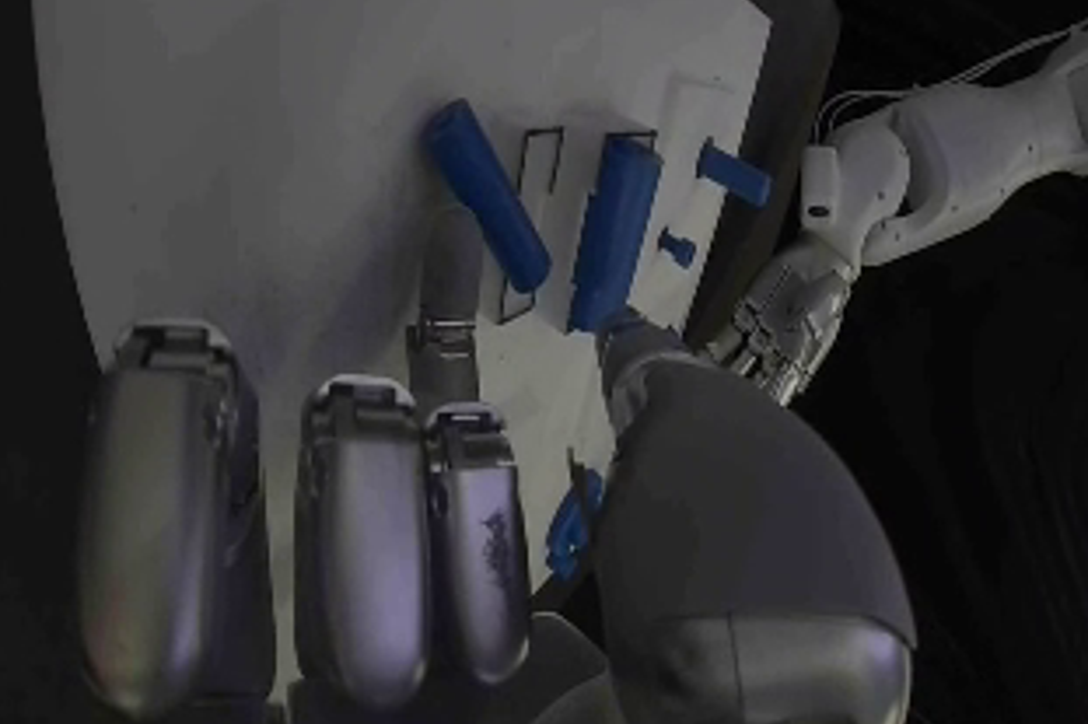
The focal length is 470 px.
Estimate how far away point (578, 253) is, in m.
0.178
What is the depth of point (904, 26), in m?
0.830
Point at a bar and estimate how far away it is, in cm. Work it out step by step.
Pixel: (484, 194)
Endpoints: (438, 113), (533, 288)
Size in pixels = sqrt((533 - 438)^2 + (288 - 113)^2) = 199 px
True size: about 5.4 cm
Depth = focal length * true size / size in pixels = 470 * 5.4 / 199 = 12.8 cm
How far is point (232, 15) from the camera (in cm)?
7.4
